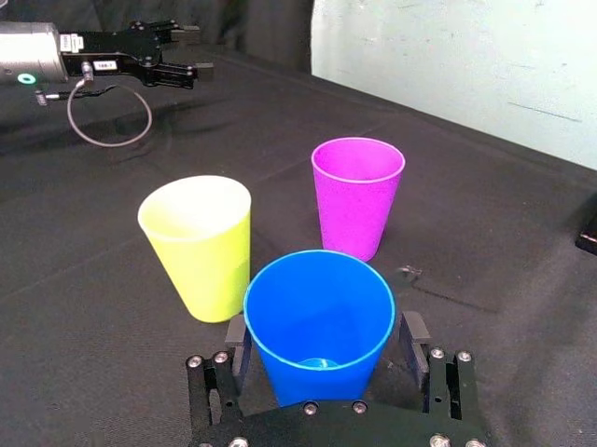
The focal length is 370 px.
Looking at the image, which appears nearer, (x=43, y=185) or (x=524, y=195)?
(x=524, y=195)

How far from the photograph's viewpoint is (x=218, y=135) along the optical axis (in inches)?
18.52

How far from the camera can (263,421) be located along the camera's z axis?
0.391 feet

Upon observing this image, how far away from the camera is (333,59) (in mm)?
972

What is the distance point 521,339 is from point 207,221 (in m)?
0.217

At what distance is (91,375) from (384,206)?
0.692ft

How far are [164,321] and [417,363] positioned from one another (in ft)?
0.554

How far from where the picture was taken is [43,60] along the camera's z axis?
0.356 meters

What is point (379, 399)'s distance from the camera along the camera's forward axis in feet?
0.668

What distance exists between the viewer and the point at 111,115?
524 mm

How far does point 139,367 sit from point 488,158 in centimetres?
40.0

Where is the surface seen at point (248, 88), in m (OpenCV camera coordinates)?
(-0.089, -0.233, 0.606)

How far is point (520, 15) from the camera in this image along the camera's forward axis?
0.604 meters

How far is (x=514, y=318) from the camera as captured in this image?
0.245 meters

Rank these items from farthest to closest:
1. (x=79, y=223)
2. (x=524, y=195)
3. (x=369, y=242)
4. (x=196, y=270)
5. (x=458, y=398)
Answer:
(x=524, y=195), (x=79, y=223), (x=369, y=242), (x=196, y=270), (x=458, y=398)

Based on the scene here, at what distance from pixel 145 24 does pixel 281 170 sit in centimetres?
23.3

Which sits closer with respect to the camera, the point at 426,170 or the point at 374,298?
the point at 374,298

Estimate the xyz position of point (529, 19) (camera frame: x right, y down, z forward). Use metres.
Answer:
(0.374, -0.347, 0.599)

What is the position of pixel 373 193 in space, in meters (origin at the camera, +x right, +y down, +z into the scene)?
(0.045, -0.023, 0.234)

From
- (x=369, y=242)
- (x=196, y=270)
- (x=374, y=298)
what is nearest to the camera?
(x=374, y=298)

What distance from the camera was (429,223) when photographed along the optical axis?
0.325 m

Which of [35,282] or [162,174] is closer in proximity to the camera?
[35,282]

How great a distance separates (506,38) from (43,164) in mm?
735
